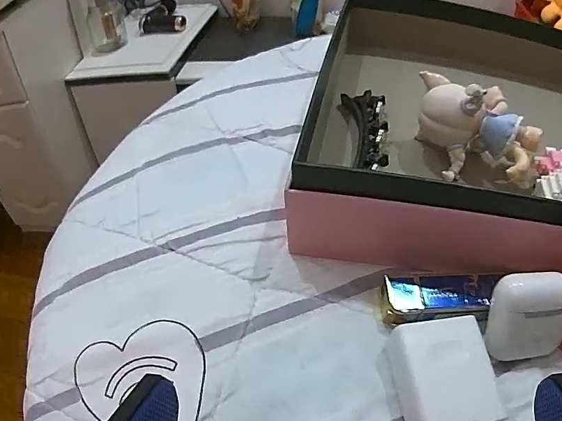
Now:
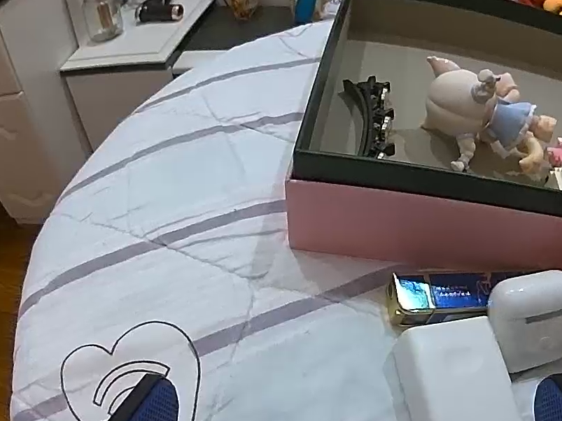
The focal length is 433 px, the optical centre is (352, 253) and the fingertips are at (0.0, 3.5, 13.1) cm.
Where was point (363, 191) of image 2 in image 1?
[358, 201]
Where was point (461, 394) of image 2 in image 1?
[448, 386]
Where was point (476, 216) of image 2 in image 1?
[465, 223]
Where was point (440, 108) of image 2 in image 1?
[431, 121]
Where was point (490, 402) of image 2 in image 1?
[475, 393]
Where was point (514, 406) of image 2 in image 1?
[499, 397]
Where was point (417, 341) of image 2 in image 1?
[407, 337]
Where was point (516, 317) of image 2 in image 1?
[516, 311]
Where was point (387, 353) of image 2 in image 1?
[379, 349]
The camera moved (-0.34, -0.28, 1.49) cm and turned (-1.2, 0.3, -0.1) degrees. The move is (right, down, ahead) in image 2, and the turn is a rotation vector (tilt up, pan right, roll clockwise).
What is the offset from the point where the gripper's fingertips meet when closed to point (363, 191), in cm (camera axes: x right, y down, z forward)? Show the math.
In image 1: (358, 201)
Lens distortion: small
Without the rotation = (358, 201) rotated by (1.2, -0.3, 0.1) degrees = (356, 192)
Shift in x = 356 - 363 = -7 px, too small to triangulate
Depth ~ 17.3 cm
Right of the camera = (x - centre x) * depth / focal length = (363 - 352) * 17.3 / 433 = 0.4 cm
Down from the camera = (y - centre y) * depth / focal length = (191 - 253) * 17.3 / 433 = -2.5 cm
From the fingertips = (right, down, depth) - fingertips = (0.4, -2.5, 17.3) - (0.0, 3.5, 13.1) = (0.4, -6.0, 4.2) cm
Between the fingers? no
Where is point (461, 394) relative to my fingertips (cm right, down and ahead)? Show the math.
In image 1: (448, 386)
Lens distortion: too large to triangulate
Depth ~ 15.2 cm
Right of the camera ~ 4.1 cm
Down from the camera ~ 5.3 cm
From the fingertips = (right, down, depth) - fingertips = (4.1, 5.3, 15.2) - (0.0, 3.5, 13.1) = (4.1, 1.8, 2.1) cm
Between the fingers? no
